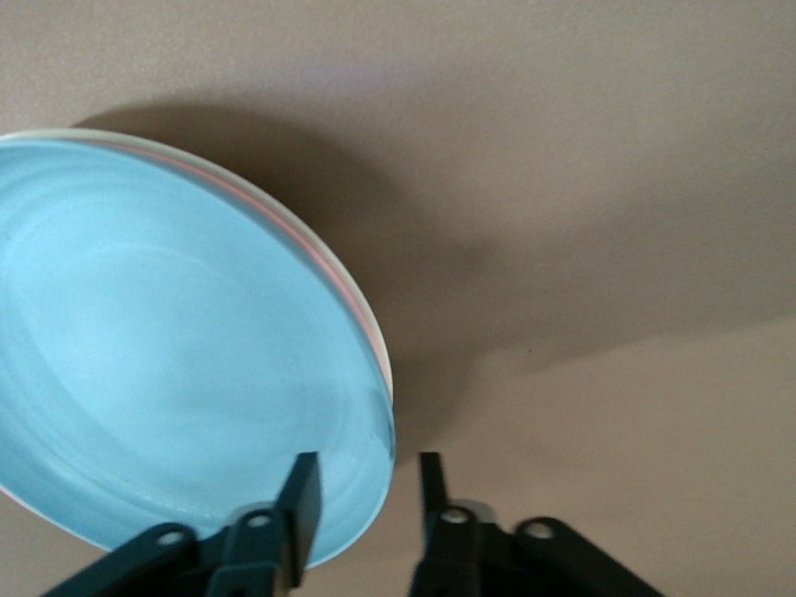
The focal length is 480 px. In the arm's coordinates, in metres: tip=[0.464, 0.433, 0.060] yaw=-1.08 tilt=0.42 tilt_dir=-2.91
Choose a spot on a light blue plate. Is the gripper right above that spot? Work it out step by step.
Light blue plate: pixel (187, 347)
Where the gripper would land: (377, 432)
Error right in the image ≈ -0.080 m
Error up in the image ≈ 0.021 m
Image right, in the arm's axes = (cos(yaw), sin(yaw)) = (cos(-1.08), sin(-1.08)) = (0.471, -0.882)
Image up, in the arm's axes = (-sin(yaw), cos(yaw)) = (0.882, 0.471)
Move = error right × image right + error up × image up = -0.080 × (0.471, -0.882) + 0.021 × (0.882, 0.471) = (-0.019, 0.080) m
New position = tip + move = (0.464, 0.433) + (-0.019, 0.080) = (0.445, 0.513) m
Length of the move = √((-0.019)² + 0.080²) = 0.082 m
Lined up (within 0.02 m)? 0.082 ≥ 0.02, so no
